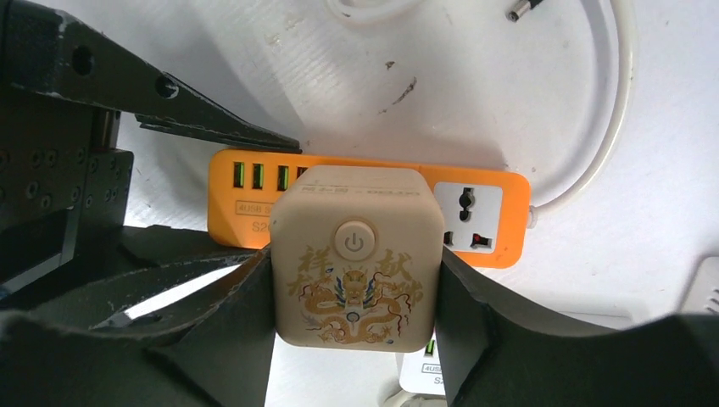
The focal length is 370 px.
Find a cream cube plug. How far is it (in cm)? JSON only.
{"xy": [356, 271], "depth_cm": 11.2}
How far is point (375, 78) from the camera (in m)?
0.20
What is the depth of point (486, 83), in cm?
19.6
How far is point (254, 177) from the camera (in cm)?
18.0
